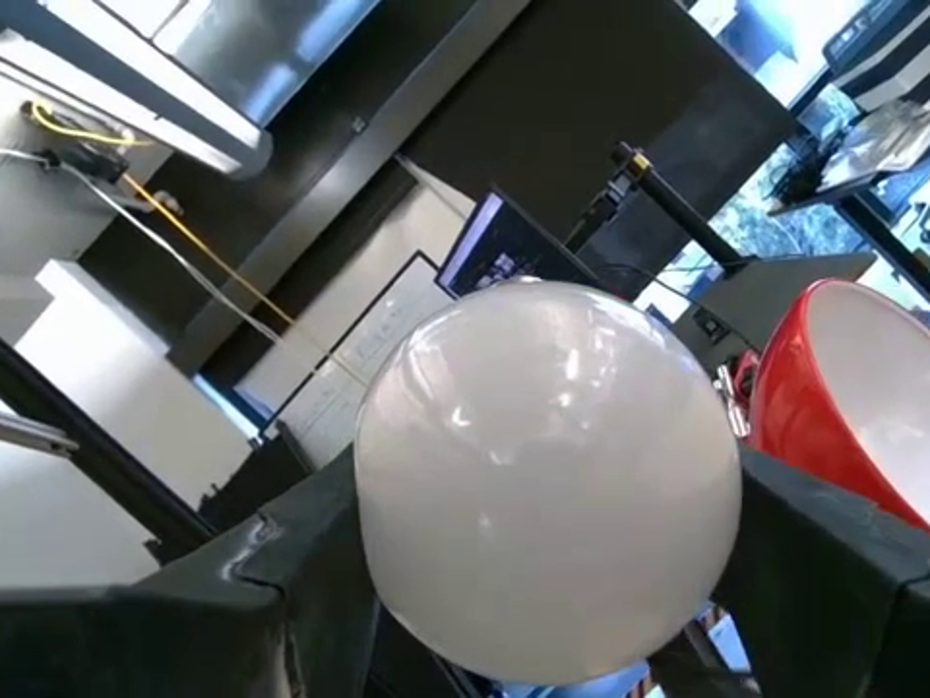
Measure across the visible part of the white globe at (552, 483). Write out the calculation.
Physical size ≈ 5.0 cm
Opposite edges: (357, 483), (739, 483)
Size in the image = 739 − 357 = 382 px
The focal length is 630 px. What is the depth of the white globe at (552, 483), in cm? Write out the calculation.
Distance from the camera = focal length × physical size / size in the image = 630 × 5.0 / 382 = 8.2 cm
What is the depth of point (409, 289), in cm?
297.6
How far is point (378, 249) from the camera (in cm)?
334.1
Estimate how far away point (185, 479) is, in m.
3.158
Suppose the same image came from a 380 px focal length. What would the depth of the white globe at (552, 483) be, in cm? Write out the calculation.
Distance from the camera = focal length × physical size / size in the image = 380 × 5.0 / 382 = 5.0 cm
